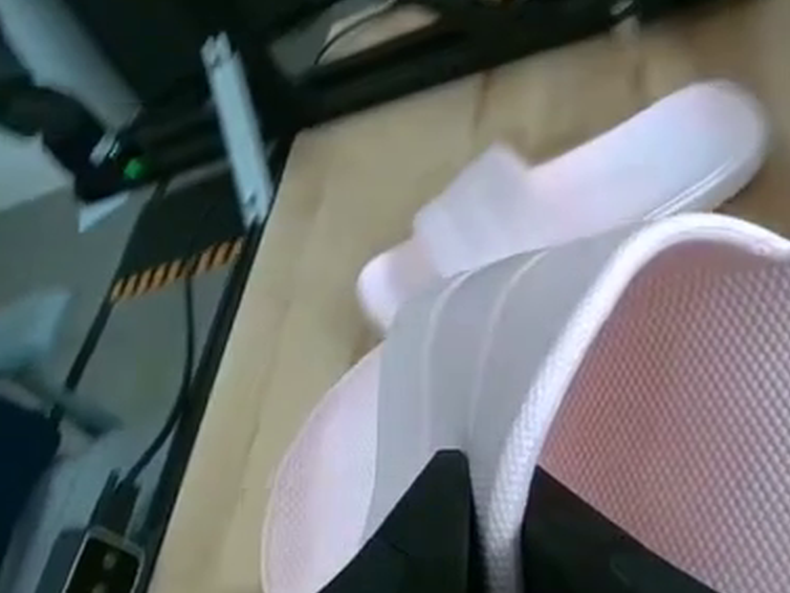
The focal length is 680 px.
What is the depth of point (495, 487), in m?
0.09
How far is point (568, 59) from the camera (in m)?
0.53
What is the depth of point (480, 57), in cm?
55.9
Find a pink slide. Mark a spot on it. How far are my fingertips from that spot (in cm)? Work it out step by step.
Where the fingertips would meet: pixel (488, 480), depth ~ 10.9 cm
Pink slide: pixel (675, 160), depth ~ 38.5 cm
Forward = object depth - fingertip depth = 38.5 - 10.9 = 27.6 cm
Right of the fingertips ~ 13.3 cm
Down from the fingertips ~ -13.5 cm
Distance = sqrt(forward**2 + right**2 + down**2) = sqrt(27.6**2 + 13.3**2 + (-13.5)**2) = 33.5 cm
